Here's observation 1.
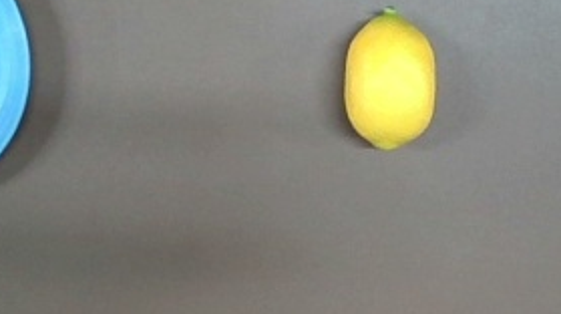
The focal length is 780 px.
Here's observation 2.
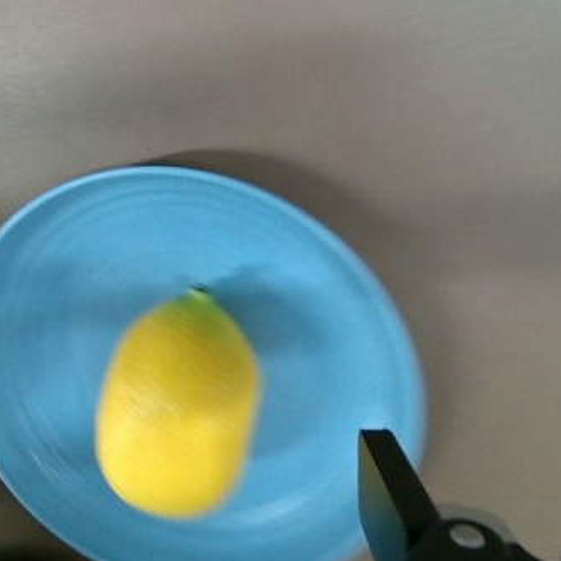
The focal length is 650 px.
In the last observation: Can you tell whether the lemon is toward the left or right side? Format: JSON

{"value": "left"}

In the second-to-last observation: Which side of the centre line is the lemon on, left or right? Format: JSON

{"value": "right"}

